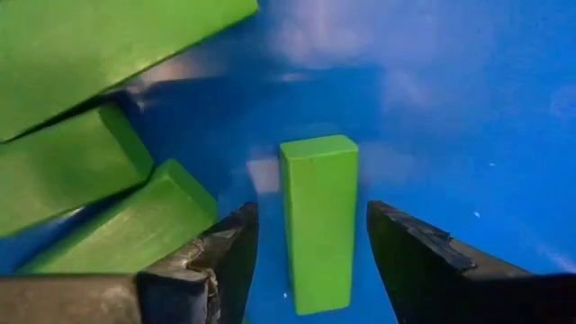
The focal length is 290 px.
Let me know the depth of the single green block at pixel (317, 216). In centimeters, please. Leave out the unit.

10

